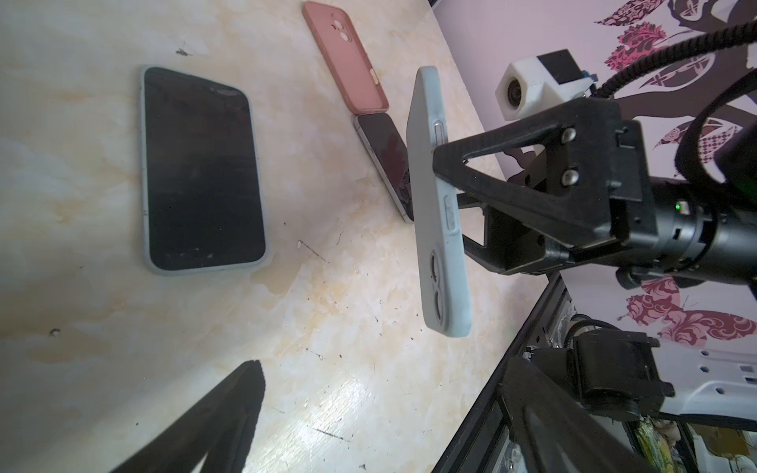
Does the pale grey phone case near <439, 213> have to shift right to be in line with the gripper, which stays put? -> no
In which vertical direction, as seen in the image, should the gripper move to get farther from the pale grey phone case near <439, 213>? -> down
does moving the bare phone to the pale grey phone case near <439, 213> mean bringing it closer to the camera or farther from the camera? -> closer
